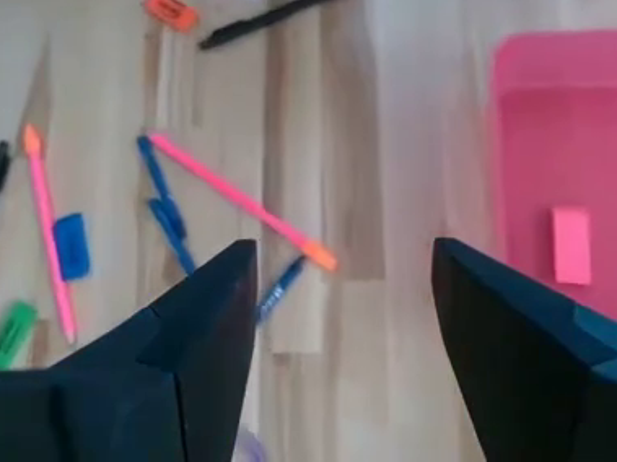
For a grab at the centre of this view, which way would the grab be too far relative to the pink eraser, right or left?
left

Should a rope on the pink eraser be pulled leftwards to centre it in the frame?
yes

